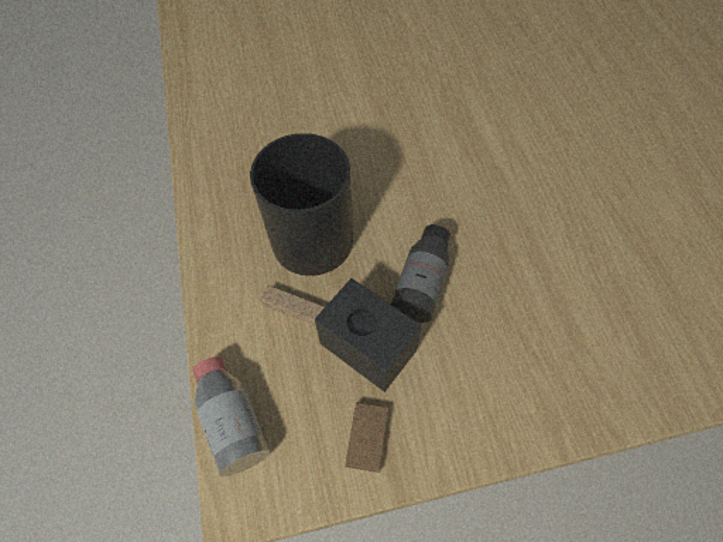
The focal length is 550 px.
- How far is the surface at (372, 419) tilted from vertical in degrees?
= 90
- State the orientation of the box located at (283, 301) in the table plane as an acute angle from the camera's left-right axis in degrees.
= 23
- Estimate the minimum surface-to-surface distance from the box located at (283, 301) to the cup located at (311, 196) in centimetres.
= 2.9
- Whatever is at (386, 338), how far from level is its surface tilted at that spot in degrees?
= 0
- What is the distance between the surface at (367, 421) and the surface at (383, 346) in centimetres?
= 7.6
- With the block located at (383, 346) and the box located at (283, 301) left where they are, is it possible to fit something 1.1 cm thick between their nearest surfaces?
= nope
